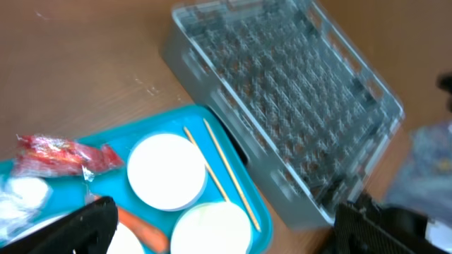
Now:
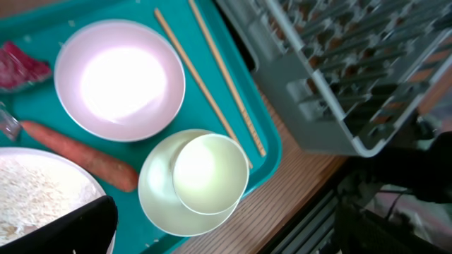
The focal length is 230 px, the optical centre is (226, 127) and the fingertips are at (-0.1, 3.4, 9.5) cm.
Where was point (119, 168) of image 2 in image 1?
[155, 232]
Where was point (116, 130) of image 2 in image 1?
[157, 201]
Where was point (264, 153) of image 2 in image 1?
[258, 227]
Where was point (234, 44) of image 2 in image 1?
[233, 148]
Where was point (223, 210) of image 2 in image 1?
out of view
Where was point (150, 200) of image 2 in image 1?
out of view
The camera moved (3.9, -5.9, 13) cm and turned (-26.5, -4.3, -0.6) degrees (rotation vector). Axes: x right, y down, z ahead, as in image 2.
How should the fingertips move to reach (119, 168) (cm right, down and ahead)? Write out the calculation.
Match in image 1: (155, 232)
Lens distortion: small
Without the rotation = (155, 232) rotated by (26.5, 4.3, 0.6) degrees = (179, 118)
Parallax in x = 179 − 119 = 60 px
Pixels from centre = 179 − 226 = -47 px
Depth = (focal length × move right − pixels from centre × move ahead) / parallax = (230 × 3.9 − (-47) × 13) / 60 = (897 − (-611)) / 60 = 1508 / 60 = 25.1 cm
Right of the camera = (x − centre x) × depth / focal length = (119 − 226) × 25.1 / 230 = -11.7 cm
Down from the camera = (y − centre y) × depth / focal length = (168 − 127) × 25.1 / 230 = 4.5 cm
Offset = (right, down, depth) − fingertips = (-11.7, 4.5, 25.1) − (-0.1, 3.4, 9.5) = (-11.6, 1.1, 15.6) cm
If I closed now, would that point be between the fingertips? no
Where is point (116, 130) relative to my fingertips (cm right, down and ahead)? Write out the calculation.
Match in image 1: (157, 201)
Lens distortion: small
Without the rotation = (157, 201) rotated by (26.5, 4.3, 0.6) degrees = (178, 91)
Parallax in x = 178 − 116 = 62 px
Pixels from centre = 178 − 226 = -48 px
Depth = (focal length × move right − pixels from centre × move ahead) / parallax = (230 × 3.9 − (-48) × 13) / 62 = (897 − (-624)) / 62 = 1521 / 62 = 24.5 cm
Right of the camera ≈ -11.9 cm
Down from the camera ≈ 0.3 cm
Offset = (right, down, depth) − fingertips = (-11.9, 0.3, 24.5) − (-0.1, 3.4, 9.5) = (-11.8, -3.1, 15.0) cm
If I closed now, would that point be between the fingertips? no
